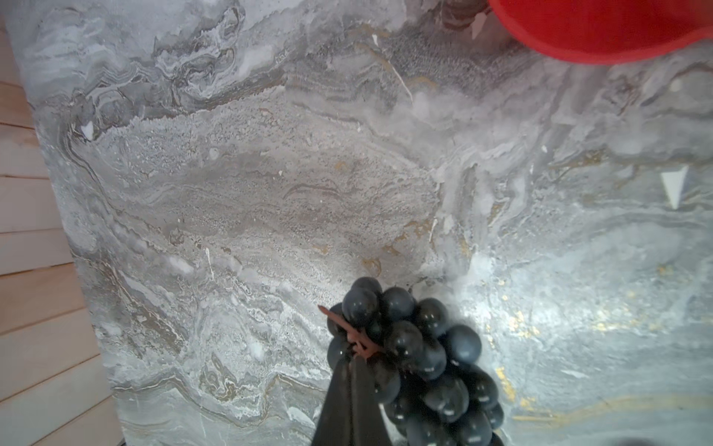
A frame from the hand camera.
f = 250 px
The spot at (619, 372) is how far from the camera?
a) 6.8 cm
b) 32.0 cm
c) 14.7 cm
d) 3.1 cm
c) 14.7 cm

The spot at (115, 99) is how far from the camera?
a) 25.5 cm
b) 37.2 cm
a) 25.5 cm

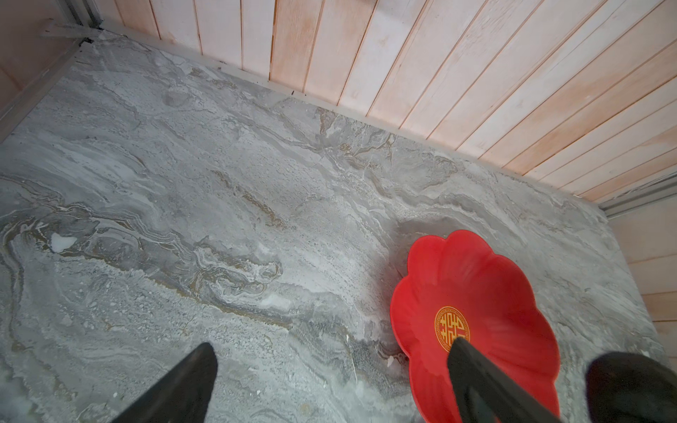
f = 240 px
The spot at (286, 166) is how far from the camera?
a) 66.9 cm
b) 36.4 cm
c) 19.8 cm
b) 36.4 cm

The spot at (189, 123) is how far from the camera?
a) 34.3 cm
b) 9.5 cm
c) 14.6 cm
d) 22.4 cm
a) 34.3 cm

